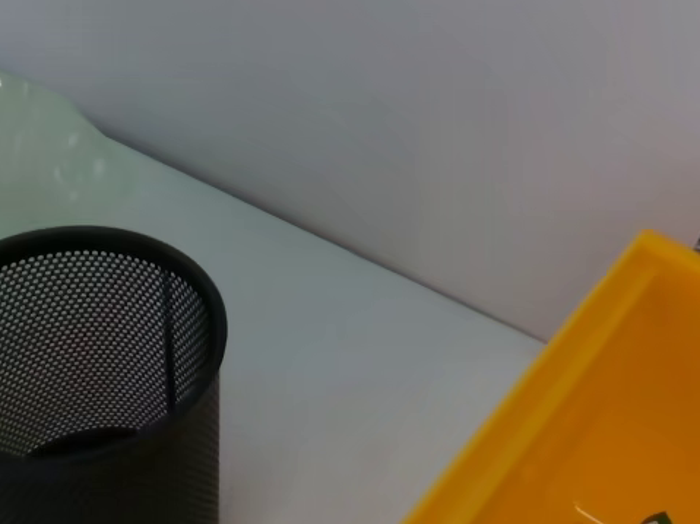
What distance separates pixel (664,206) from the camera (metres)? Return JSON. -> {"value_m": 0.316}
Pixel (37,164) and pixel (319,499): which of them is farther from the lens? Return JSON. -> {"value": "pixel (37,164)"}
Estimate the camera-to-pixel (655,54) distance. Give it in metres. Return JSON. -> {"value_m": 0.286}
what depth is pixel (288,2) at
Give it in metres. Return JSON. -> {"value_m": 0.352}
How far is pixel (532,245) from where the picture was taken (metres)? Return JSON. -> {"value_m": 0.358}
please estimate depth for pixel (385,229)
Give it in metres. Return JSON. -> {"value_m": 0.398}
